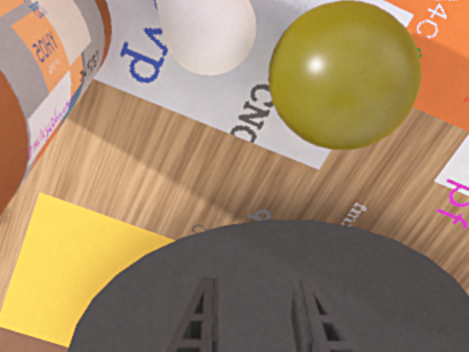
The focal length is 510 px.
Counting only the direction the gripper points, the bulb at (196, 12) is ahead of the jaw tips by 7.4 cm.
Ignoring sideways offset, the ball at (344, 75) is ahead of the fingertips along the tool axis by 5.3 cm.
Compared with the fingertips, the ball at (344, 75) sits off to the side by 3.1 cm to the right.
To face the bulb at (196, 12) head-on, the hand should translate 1.9 cm to the left and 6.4 cm up.
